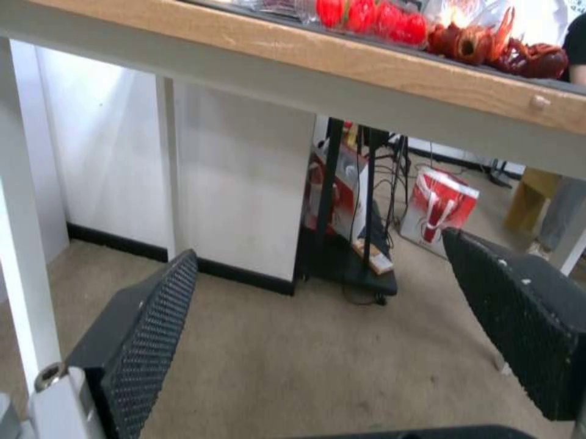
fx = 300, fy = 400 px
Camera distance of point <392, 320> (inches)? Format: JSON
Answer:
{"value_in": 45.5}
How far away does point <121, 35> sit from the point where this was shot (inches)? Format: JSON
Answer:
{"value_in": 11.4}
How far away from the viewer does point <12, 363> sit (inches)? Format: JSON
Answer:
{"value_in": 30.2}
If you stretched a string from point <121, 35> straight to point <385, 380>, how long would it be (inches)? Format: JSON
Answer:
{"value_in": 37.4}
